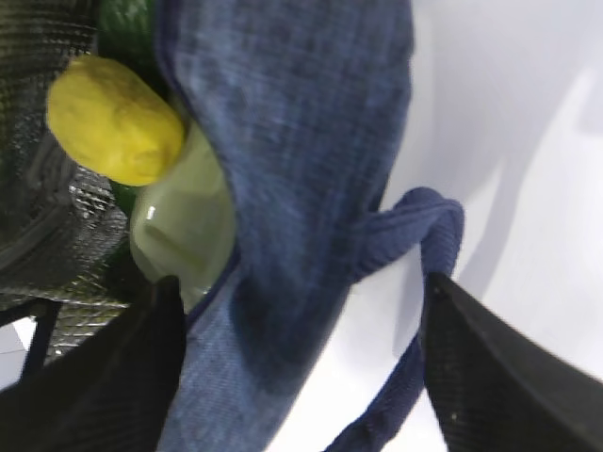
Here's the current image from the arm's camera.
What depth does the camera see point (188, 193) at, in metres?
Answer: roughly 0.202 metres
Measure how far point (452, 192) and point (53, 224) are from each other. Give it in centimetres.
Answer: roughly 20.9 centimetres
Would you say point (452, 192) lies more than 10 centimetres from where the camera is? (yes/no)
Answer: yes
